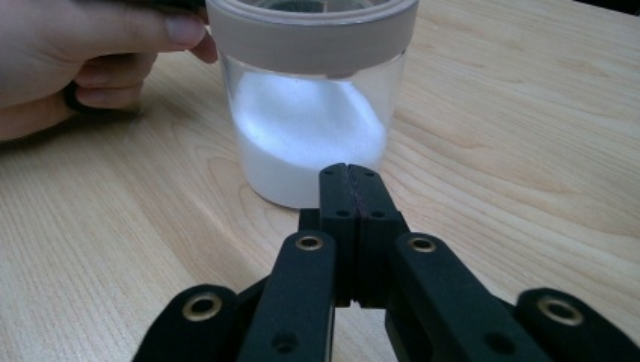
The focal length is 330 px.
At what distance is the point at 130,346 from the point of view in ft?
0.395

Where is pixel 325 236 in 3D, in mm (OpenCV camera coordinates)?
(1, 13, 75)

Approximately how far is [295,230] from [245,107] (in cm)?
6.1

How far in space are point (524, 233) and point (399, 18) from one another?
0.119 m

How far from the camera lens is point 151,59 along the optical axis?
19.0 cm

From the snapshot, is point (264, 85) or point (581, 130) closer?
point (264, 85)

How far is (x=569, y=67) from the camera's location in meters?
0.273

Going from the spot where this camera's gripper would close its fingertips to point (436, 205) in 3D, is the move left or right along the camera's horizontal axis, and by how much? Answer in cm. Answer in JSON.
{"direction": "right", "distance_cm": 5.2}

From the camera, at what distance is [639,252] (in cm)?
15.2

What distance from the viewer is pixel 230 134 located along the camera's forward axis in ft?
0.668

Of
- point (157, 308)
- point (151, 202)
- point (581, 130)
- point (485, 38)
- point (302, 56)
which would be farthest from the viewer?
point (485, 38)

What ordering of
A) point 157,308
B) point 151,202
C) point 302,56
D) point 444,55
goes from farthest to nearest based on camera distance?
point 444,55 → point 151,202 → point 157,308 → point 302,56

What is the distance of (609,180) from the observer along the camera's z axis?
184 millimetres

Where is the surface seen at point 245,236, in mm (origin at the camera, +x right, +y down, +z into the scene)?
(-35, 26, 154)

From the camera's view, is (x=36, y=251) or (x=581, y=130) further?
(x=581, y=130)

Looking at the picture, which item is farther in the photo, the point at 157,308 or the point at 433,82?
the point at 433,82

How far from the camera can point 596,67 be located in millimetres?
274

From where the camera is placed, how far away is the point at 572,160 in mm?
194

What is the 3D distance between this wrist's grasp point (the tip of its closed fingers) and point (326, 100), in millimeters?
37

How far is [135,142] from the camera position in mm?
197

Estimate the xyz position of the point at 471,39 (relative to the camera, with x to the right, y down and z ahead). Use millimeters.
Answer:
(142, -132, 305)

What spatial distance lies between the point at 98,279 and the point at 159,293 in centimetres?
2.8

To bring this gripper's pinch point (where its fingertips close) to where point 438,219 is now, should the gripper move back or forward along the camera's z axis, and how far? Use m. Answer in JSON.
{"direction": "forward", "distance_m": 0.050}

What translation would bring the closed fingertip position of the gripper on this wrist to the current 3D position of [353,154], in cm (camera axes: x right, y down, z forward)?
(0.6, -1.8, 2.9)

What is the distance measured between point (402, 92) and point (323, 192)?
0.174 m

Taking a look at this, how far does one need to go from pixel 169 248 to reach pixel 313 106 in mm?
92

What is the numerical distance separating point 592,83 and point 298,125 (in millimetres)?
263
